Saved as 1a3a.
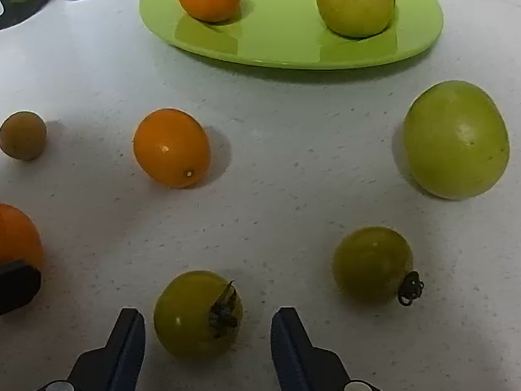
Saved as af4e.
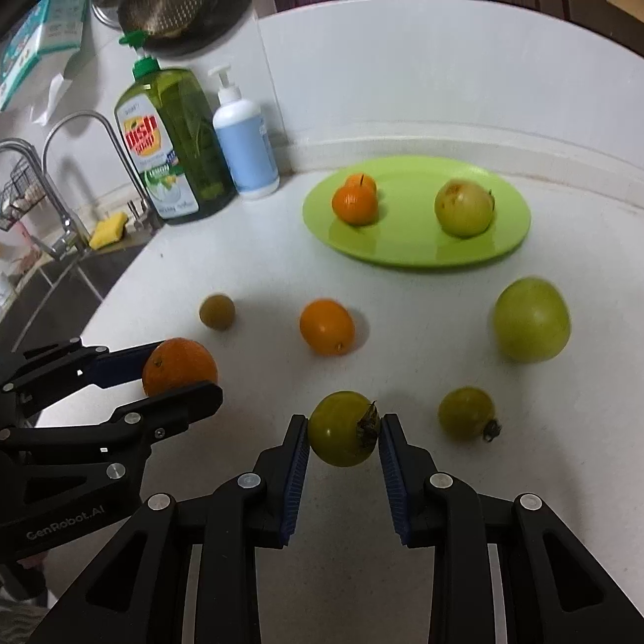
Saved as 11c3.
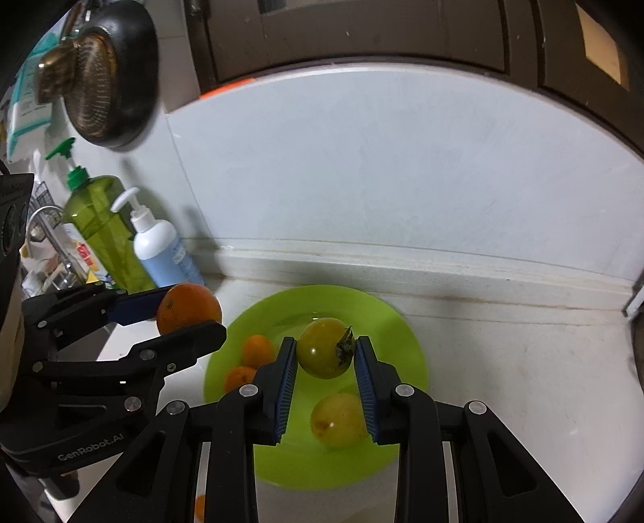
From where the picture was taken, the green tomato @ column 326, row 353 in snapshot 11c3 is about 4in away.
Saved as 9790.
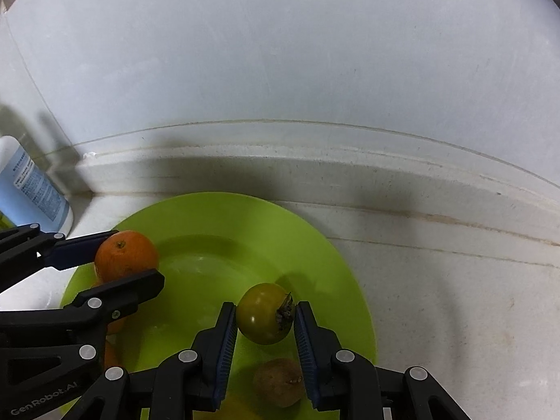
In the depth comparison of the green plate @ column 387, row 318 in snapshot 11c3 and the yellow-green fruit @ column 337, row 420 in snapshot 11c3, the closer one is the yellow-green fruit.
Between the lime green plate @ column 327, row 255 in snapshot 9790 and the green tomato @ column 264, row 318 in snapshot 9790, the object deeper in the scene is the lime green plate.
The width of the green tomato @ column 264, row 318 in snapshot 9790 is 1in.
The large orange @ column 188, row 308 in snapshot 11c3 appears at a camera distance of 5in.
